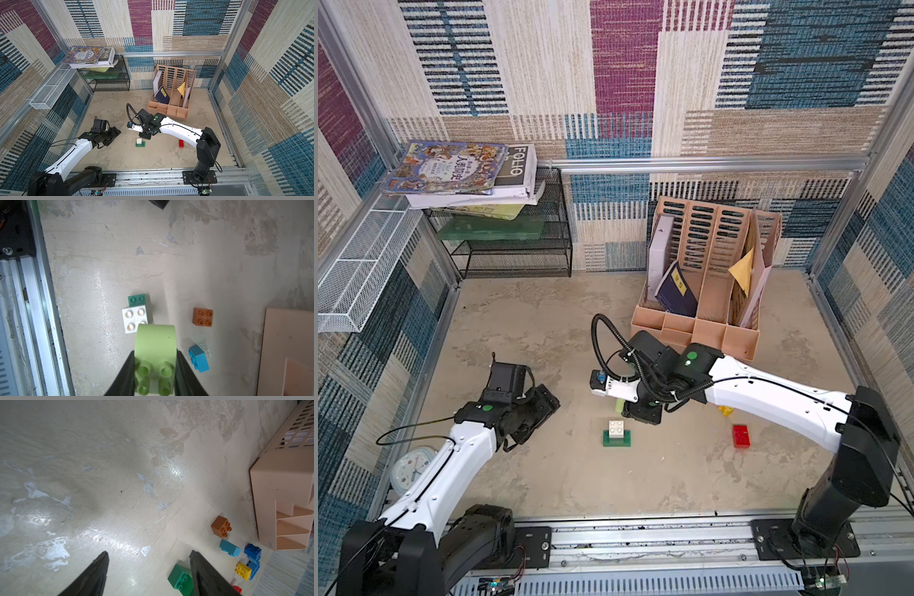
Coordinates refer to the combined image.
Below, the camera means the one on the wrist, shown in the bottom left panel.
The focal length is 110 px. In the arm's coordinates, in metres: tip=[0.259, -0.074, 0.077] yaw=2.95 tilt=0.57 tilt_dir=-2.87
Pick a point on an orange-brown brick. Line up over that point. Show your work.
Orange-brown brick: pixel (221, 528)
Spot straight below the gripper: (130, 527)
Error right in the picture ≈ 0.181 m
Error up in the picture ≈ -0.041 m
Picture right, in the arm's axes = (cos(yaw), sin(yaw)) = (cos(2.95), sin(2.95)) = (-0.982, 0.190)
Picture up, in the arm's axes = (-sin(yaw), cos(yaw)) = (-0.190, -0.982)
Move = error right × picture right + error up × picture up = 0.181 × (-0.982, 0.190) + (-0.041) × (-0.190, -0.982) = (-0.170, 0.075) m
New position = tip + move = (0.259, -0.074) + (-0.170, 0.075) = (0.089, 0.001) m
Length of the move = √((-0.170)² + 0.075²) = 0.186 m
Already lined up (within 0.02 m)? 0.186 ≥ 0.02, so no
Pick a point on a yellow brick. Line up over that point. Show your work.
Yellow brick: pixel (243, 570)
Spot straight below the gripper: (130, 527)
Error right in the picture ≈ 0.341 m
Error up in the picture ≈ -0.219 m
Picture right, in the arm's axes = (cos(yaw), sin(yaw)) = (cos(2.95), sin(2.95)) = (-0.982, 0.190)
Picture up, in the arm's axes = (-sin(yaw), cos(yaw)) = (-0.190, -0.982)
Move = error right × picture right + error up × picture up = 0.341 × (-0.982, 0.190) + (-0.219) × (-0.190, -0.982) = (-0.293, 0.280) m
New position = tip + move = (0.259, -0.074) + (-0.293, 0.280) = (-0.034, 0.206) m
Length of the move = √((-0.293)² + 0.280²) = 0.405 m
Already lined up (within 0.02 m)? 0.405 ≥ 0.02, so no
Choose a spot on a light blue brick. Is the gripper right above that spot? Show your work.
Light blue brick: pixel (230, 550)
Spot straight below the gripper: (130, 527)
Error right in the picture ≈ 0.224 m
Error up in the picture ≈ -0.104 m
Picture right, in the arm's axes = (cos(yaw), sin(yaw)) = (cos(2.95), sin(2.95)) = (-0.982, 0.190)
Picture up, in the arm's axes = (-sin(yaw), cos(yaw)) = (-0.190, -0.982)
Move = error right × picture right + error up × picture up = 0.224 × (-0.982, 0.190) + (-0.104) × (-0.190, -0.982) = (-0.200, 0.145) m
New position = tip + move = (0.259, -0.074) + (-0.200, 0.145) = (0.059, 0.071) m
Length of the move = √((-0.200)² + 0.145²) = 0.247 m
Lined up (within 0.02 m)? 0.247 ≥ 0.02, so no
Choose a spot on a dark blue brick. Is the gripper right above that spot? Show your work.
Dark blue brick: pixel (252, 550)
Spot straight below the gripper: (130, 527)
Error right in the picture ≈ 0.379 m
Error up in the picture ≈ -0.166 m
Picture right, in the arm's axes = (cos(yaw), sin(yaw)) = (cos(2.95), sin(2.95)) = (-0.982, 0.190)
Picture up, in the arm's axes = (-sin(yaw), cos(yaw)) = (-0.190, -0.982)
Move = error right × picture right + error up × picture up = 0.379 × (-0.982, 0.190) + (-0.166) × (-0.190, -0.982) = (-0.341, 0.235) m
New position = tip + move = (0.259, -0.074) + (-0.341, 0.235) = (-0.082, 0.161) m
Length of the move = √((-0.341)² + 0.235²) = 0.414 m
Lined up (within 0.02 m)? 0.414 ≥ 0.02, so no
